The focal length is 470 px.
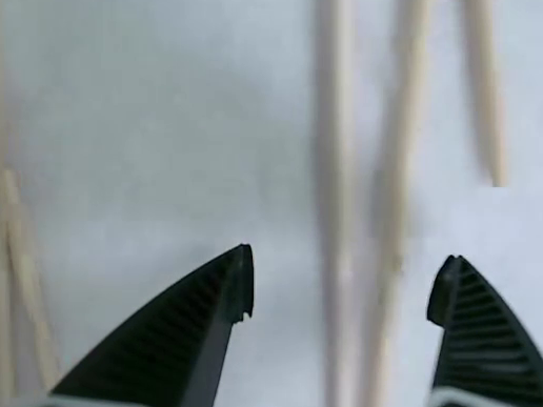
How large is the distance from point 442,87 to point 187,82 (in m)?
0.066

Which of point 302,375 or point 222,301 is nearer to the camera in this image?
point 222,301

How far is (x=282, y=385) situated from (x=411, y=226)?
0.065 m

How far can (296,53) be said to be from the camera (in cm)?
12.2

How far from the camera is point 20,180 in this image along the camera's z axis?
5.29 inches

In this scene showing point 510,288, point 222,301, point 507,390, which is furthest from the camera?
point 510,288

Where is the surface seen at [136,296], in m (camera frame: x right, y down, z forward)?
(-0.040, 0.028, 0.143)

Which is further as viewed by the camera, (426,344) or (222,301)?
(426,344)

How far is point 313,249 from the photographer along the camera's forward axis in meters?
0.138

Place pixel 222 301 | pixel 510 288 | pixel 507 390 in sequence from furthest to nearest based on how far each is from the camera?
pixel 510 288 → pixel 222 301 → pixel 507 390

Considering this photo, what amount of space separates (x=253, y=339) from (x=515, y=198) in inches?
3.42

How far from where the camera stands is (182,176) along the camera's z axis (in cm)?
13.3

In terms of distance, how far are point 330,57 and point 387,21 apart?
0.054ft

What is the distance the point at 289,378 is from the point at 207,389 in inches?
2.12

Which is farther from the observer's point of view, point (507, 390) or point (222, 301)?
point (222, 301)

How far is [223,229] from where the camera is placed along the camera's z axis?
5.40 inches

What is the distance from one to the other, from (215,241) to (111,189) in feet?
0.106

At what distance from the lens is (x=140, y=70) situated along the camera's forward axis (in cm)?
12.5

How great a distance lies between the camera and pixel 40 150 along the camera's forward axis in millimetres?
132

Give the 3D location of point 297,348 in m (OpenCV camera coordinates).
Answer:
(0.008, 0.045, 0.148)

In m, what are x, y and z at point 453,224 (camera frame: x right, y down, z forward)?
(0.052, 0.006, 0.134)

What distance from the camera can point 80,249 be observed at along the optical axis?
140mm

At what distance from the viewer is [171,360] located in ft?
0.302
